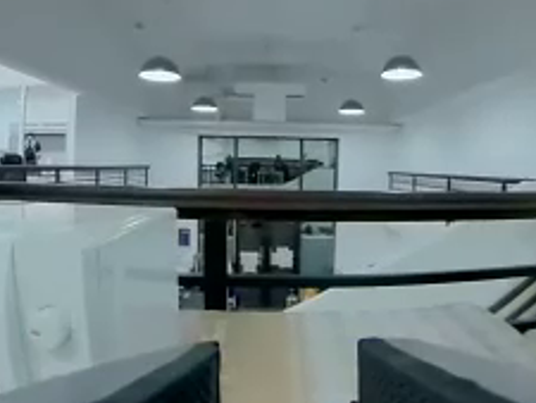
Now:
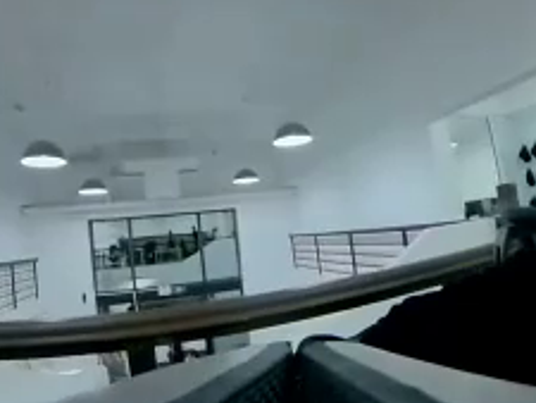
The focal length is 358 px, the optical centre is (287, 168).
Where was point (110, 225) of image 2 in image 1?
[218, 142]
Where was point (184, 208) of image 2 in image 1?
[289, 133]
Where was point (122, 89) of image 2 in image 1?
[236, 11]
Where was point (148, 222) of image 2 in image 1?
[254, 143]
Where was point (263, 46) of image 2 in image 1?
out of view
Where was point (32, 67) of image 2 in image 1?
out of view
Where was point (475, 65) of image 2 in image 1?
out of view
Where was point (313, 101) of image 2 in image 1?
[428, 36]
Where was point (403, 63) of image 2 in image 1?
[527, 3]
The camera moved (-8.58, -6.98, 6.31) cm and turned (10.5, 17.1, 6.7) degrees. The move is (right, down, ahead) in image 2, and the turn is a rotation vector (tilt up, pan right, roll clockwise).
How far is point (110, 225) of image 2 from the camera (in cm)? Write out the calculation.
In image 1: (218, 142)
Lens distortion: too large to triangulate
Estimated depth ≈ 569.7 cm
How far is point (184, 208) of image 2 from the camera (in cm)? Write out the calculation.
In image 1: (289, 133)
Lens distortion: small
Without the rotation = (289, 133) rotated by (-10.5, -17.1, -6.7) degrees = (179, 206)
Parallax in x = 179 − 184 = -5 px, too small to triangulate
Estimated depth ≈ 606.9 cm
